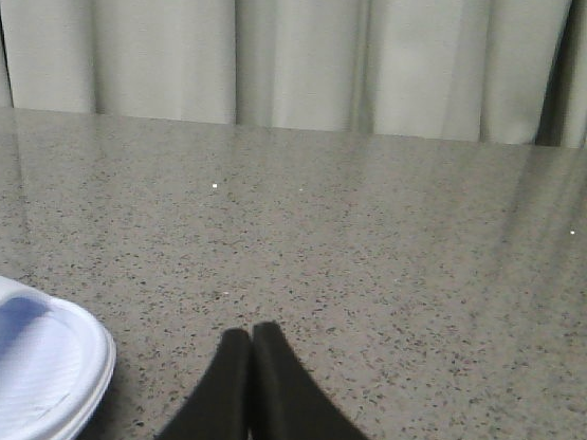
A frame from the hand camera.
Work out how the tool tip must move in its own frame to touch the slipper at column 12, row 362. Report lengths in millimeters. 92 mm to the left, then 49 mm down, then 72 mm forward
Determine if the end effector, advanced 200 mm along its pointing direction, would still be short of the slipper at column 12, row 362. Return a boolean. False
